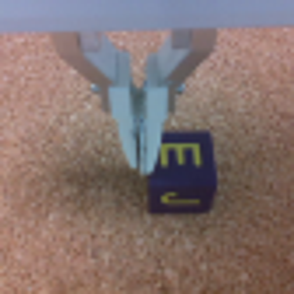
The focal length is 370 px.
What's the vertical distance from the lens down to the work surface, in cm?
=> 19.9 centimeters.
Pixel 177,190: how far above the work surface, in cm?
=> 2.9 centimeters.
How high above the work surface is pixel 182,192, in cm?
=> 2.7 centimeters.
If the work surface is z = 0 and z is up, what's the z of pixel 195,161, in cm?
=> 3.5 centimeters.
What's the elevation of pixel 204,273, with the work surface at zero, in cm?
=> 0.0 centimeters.
